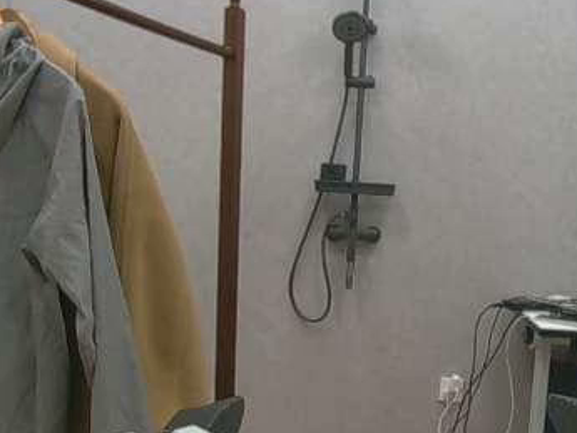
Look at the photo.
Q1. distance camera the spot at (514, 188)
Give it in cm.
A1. roughly 227.6 centimetres

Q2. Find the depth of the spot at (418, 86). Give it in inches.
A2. roughly 91.2 inches

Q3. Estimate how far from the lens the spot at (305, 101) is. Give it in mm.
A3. roughly 2377 millimetres

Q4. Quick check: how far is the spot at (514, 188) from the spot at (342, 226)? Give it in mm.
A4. roughly 627 millimetres

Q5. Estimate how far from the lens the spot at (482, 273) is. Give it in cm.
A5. roughly 230.2 centimetres

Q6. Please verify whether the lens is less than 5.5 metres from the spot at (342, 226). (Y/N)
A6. Y

